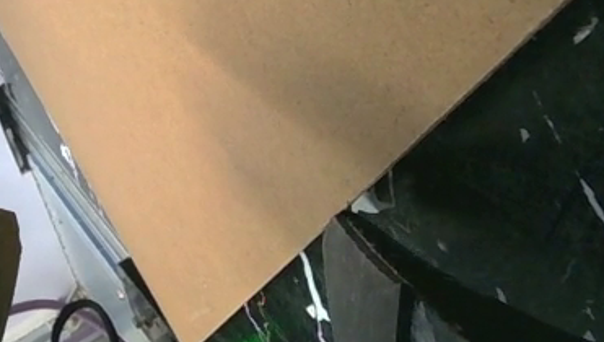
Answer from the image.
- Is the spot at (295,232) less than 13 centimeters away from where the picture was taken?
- no
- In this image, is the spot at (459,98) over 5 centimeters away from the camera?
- yes
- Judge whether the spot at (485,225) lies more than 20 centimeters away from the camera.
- no
